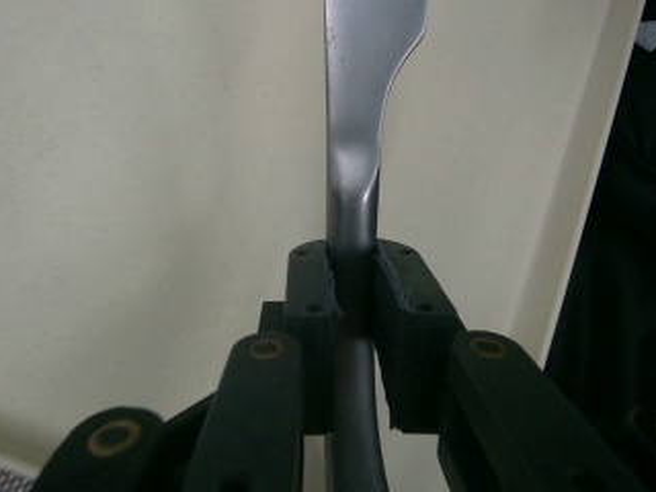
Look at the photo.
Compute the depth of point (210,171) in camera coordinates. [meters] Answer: 0.150 m
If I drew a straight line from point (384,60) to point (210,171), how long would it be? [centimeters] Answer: 8.0 cm
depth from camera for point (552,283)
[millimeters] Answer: 177 mm
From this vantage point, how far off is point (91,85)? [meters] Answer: 0.142 m
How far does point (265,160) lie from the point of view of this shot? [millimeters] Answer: 158 mm
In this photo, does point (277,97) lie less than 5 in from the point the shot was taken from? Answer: no
